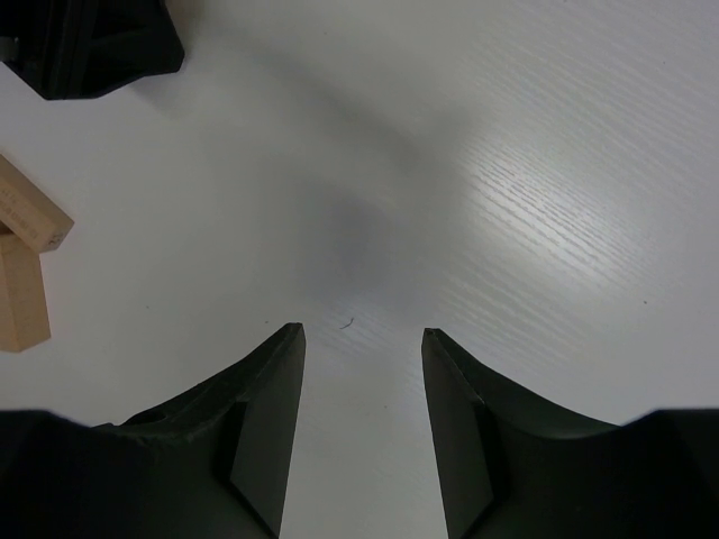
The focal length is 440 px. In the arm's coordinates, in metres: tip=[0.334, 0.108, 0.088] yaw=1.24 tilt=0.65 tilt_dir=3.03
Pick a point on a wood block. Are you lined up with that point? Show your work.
Wood block: pixel (28, 212)
Going straight down, the gripper lands at: (391, 273)
Gap right in the image ≈ -0.215 m
Gap up in the image ≈ 0.034 m
Image right, in the arm's axes = (cos(yaw), sin(yaw)) = (cos(1.24), sin(1.24)) = (0.325, 0.946)
Image up, in the arm's axes = (-sin(yaw), cos(yaw)) = (-0.946, 0.325)
Move = gap right × image right + gap up × image up = -0.215 × (0.325, 0.946) + 0.034 × (-0.946, 0.325) = (-0.102, -0.192) m
New position = tip + move = (0.334, 0.108) + (-0.102, -0.192) = (0.232, -0.084) m
Distance to move = √((-0.102)² + (-0.192)²) = 0.217 m
Lined up (within 0.02 m)? 0.217 ≥ 0.02, so no
